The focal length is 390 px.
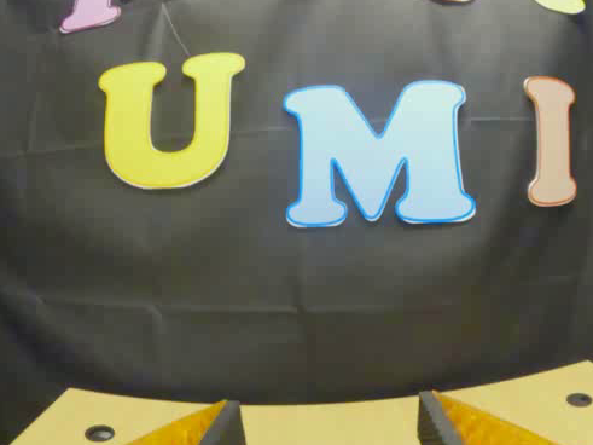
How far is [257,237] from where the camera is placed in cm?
84.2

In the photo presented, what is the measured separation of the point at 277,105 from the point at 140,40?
465 mm

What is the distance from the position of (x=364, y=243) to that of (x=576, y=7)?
3.294 feet

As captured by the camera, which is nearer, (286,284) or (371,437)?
(371,437)

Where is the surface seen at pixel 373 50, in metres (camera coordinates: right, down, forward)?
(0.174, -0.459, 0.800)

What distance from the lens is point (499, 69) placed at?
0.755 meters

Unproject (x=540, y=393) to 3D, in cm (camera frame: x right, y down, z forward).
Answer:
(47.3, 38.7, 57.1)

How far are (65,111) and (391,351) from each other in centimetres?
108.8

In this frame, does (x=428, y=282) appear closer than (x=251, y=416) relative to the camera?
No

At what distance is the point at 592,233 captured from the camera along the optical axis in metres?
0.760

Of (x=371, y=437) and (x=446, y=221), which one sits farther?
(x=446, y=221)

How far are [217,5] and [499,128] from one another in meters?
0.801

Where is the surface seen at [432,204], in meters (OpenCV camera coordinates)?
(0.296, -0.044, 0.793)

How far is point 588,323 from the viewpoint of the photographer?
2.511ft

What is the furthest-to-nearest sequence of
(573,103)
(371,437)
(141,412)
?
(573,103)
(141,412)
(371,437)

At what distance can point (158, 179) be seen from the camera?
85.6cm

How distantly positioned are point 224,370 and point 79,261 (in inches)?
18.51

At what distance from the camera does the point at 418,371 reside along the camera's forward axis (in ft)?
2.634

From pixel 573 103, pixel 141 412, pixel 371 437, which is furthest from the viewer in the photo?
pixel 573 103

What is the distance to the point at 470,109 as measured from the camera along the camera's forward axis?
0.768 meters

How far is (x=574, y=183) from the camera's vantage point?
751 millimetres

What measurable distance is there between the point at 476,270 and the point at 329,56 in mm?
660

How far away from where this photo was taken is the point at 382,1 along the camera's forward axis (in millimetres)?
797
